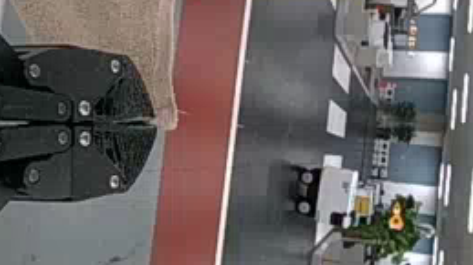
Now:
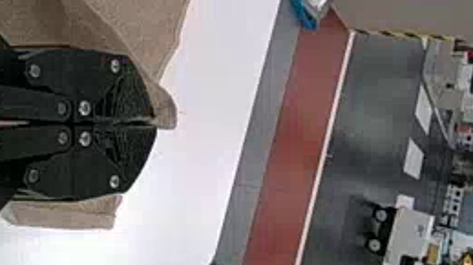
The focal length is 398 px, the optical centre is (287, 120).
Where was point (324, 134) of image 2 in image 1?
[231, 104]
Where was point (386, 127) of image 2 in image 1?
[302, 90]
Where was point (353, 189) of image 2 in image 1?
[273, 156]
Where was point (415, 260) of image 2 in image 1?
[344, 215]
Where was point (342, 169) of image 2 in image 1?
[258, 137]
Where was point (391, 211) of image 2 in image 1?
[317, 172]
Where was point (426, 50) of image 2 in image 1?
[336, 10]
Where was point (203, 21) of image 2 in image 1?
out of view
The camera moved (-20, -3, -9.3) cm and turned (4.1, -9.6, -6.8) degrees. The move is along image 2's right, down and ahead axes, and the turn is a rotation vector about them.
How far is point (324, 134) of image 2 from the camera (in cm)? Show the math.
In image 1: (231, 104)
Lens distortion: small
Corrected for the turn = (231, 104) rotated by (-4.1, 9.6, 6.8) degrees = (299, 130)
Disparity in x = 299 - 324 = -25 px
Pixels from centre = 299 - 287 = 12 px
Depth = (focal length × move right - pixels from centre × move ahead) / disparity = (398 × (-20) - 12 × (-9.3)) / (-25) = (-7960 - (-111.6)) / (-25) = -7848.4 / (-25) = 313.9 cm
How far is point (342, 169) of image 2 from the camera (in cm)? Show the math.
In image 1: (258, 137)
Lens distortion: small
Corrected for the turn = (258, 137) rotated by (-4.1, 9.6, 6.8) degrees = (321, 166)
Disparity in x = 321 - 342 = -21 px
Pixels from centre = 321 - 287 = 34 px
Depth = (focal length × move right - pixels from centre × move ahead) / disparity = (398 × (-20) - 34 × (-9.3)) / (-21) = (-7960 - (-316.2)) / (-21) = -7643.8 / (-21) = 364.0 cm
